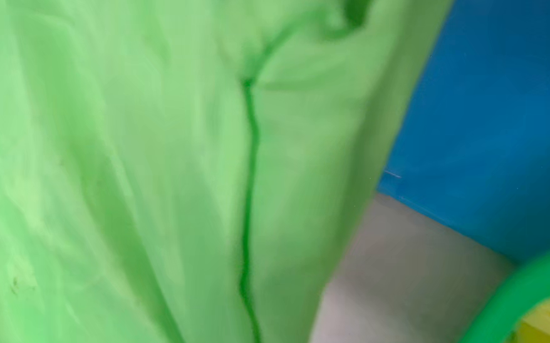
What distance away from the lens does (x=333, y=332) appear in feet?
1.027

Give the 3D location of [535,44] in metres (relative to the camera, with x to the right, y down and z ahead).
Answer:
(0.155, -0.071, 0.267)

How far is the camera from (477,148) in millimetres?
274

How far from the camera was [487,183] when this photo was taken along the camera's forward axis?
27.3 centimetres

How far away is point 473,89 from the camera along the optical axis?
0.275 metres

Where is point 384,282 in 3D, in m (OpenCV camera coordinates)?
(0.075, 0.073, 0.306)

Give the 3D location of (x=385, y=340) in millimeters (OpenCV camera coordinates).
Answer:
(75, 110, 304)

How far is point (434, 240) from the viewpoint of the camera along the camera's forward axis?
299 mm

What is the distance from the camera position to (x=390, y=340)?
303 millimetres

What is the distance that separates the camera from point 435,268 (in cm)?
29.8

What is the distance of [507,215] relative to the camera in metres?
0.272

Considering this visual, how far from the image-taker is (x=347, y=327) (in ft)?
1.020
